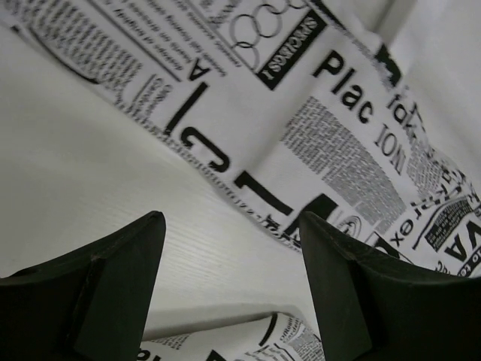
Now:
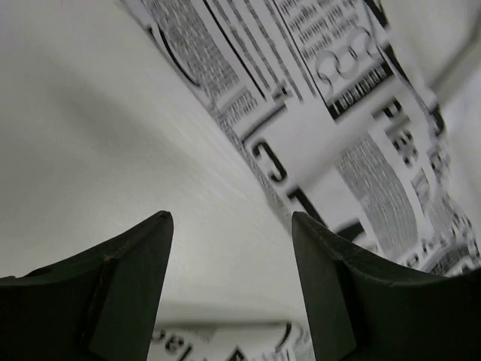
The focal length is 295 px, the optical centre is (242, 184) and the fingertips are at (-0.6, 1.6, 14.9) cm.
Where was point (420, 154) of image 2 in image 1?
[377, 108]
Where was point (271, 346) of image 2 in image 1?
[255, 342]
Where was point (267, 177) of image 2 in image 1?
[206, 166]
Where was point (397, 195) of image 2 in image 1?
[362, 160]
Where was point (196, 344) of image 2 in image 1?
[166, 353]
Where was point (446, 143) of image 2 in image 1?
[405, 88]
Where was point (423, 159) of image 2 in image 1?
[383, 113]
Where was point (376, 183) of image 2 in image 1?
[334, 150]
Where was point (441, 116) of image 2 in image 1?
[392, 60]
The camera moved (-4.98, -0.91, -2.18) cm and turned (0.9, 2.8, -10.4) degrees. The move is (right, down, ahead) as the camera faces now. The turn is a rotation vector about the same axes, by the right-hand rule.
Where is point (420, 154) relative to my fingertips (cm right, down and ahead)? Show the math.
Match in image 1: (377, 108)
Lens distortion: small
With the camera's turn undone = (377, 108) rotated by (-0.9, -2.8, 10.4) degrees = (370, 138)
Disparity in x = 370 - 420 = -50 px
Pixels from centre = 370 - 242 = 128 px
Depth = (focal length × move right - pixels from centre × move ahead) / disparity = (295 × (-4.98) - 128 × (-2.18)) / (-50) = (-1469.1 - (-279.04)) / (-50) = -1190.06 / (-50) = 23.8 cm
Right of the camera ≈ 14.5 cm
Down from the camera ≈ -2.5 cm
From the fingertips = (right, down, depth) - fingertips = (14.5, -2.5, 23.8) - (-0.6, 1.6, 14.9) = (15.1, -4.1, 8.9) cm
Between the fingers? no
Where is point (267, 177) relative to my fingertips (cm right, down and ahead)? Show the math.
Match in image 1: (206, 166)
Lens distortion: small
With the camera's turn undone = (206, 166) rotated by (-0.9, -2.8, 10.4) degrees = (195, 163)
Disparity in x = 195 - 267 = -72 px
Pixels from centre = 195 - 242 = -47 px
Depth = (focal length × move right - pixels from centre × move ahead) / disparity = (295 × (-4.98) - (-47) × (-2.18)) / (-72) = (-1469.1 - 102.46) / (-72) = -1571.56 / (-72) = 21.8 cm
Right of the camera = (x - centre x) × depth / focal length = (267 - 242) × 21.8 / 295 = 1.8 cm
Down from the camera = (y - centre y) × depth / focal length = (177 - 184) × 21.8 / 295 = -0.5 cm
From the fingertips = (right, down, depth) - fingertips = (1.8, -0.5, 21.8) - (-0.6, 1.6, 14.9) = (2.4, -2.1, 6.9) cm
Between the fingers? no
